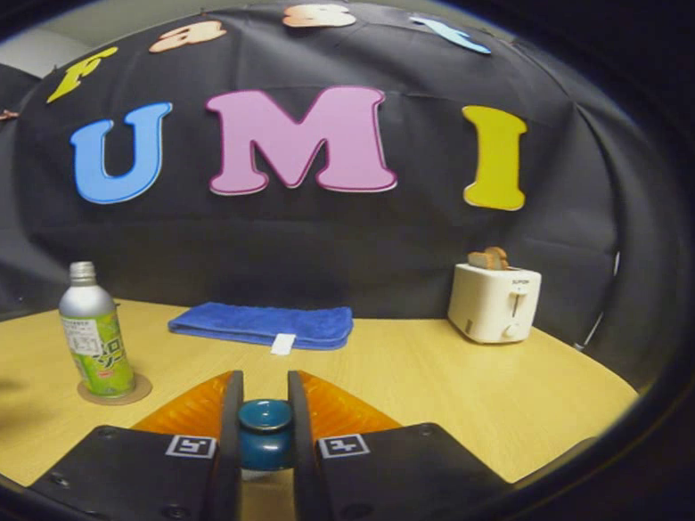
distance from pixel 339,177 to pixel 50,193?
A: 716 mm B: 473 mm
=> A
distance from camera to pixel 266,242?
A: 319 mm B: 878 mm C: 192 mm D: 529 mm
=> D
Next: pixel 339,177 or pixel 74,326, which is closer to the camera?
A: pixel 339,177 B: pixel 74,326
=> B
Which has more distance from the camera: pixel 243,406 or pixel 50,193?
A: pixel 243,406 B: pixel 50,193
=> B
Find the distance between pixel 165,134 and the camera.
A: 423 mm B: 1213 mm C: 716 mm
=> A
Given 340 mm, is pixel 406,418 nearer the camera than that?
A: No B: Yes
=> B
